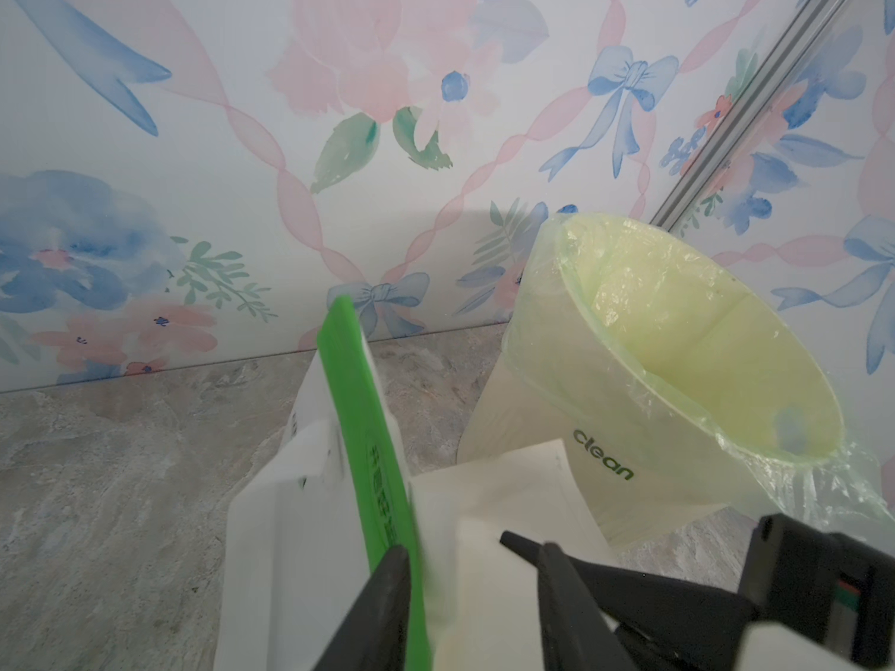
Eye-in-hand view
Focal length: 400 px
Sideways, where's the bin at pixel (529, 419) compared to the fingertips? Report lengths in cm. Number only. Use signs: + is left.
-5
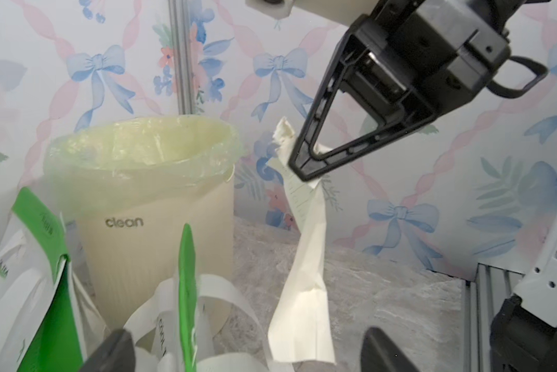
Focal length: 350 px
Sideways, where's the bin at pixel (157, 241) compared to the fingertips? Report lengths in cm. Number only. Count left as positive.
12
